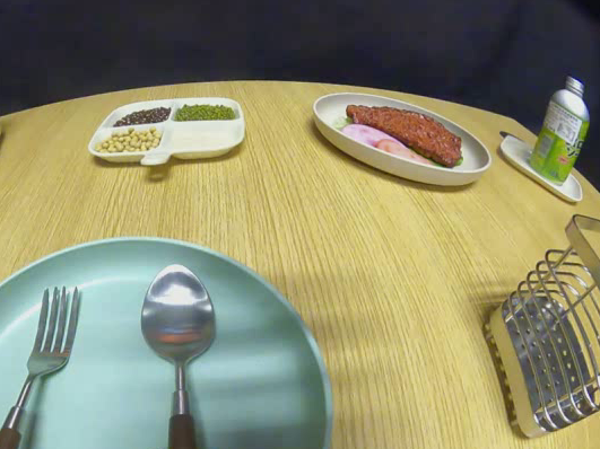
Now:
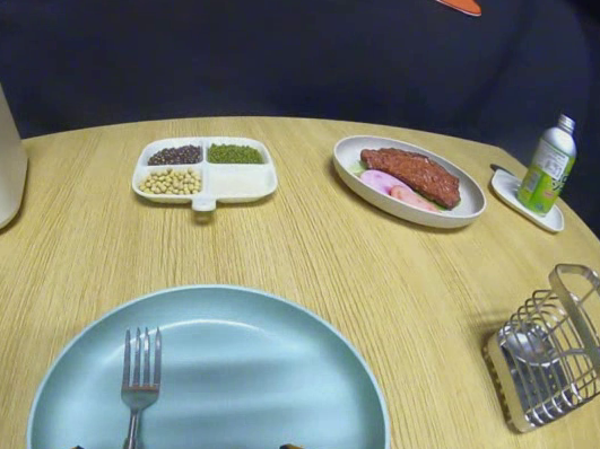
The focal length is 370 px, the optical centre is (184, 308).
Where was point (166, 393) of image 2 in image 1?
[77, 358]
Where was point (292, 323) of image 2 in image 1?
[227, 281]
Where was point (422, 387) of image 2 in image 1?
[397, 367]
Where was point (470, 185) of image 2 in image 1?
[474, 144]
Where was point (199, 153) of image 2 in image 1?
[167, 114]
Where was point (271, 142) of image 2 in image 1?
[250, 102]
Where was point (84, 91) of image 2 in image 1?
[67, 65]
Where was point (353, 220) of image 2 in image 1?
[330, 175]
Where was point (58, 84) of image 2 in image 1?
[41, 58]
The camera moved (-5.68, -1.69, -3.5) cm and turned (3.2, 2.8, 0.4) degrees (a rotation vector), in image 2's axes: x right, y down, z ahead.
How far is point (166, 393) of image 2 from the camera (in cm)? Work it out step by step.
Match in image 1: (77, 358)
Lens distortion: too large to triangulate
Estimated depth ≈ 22.1 cm
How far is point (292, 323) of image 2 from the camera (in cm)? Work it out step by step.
Match in image 1: (227, 281)
Lens distortion: small
Corrected for the turn = (227, 281) rotated by (-3.2, -2.8, -0.4) degrees = (209, 302)
Shift in x = 209 - 292 = -83 px
Pixels from centre = 209 - 184 = 25 px
Depth = (focal length · move right - pixels from centre · move ahead) / shift = (370 · (-5.68) - 25 · (-3.5)) / (-83) = (-2101.6 - (-87.5)) / (-83) = -2014.1 / (-83) = 24.3 cm
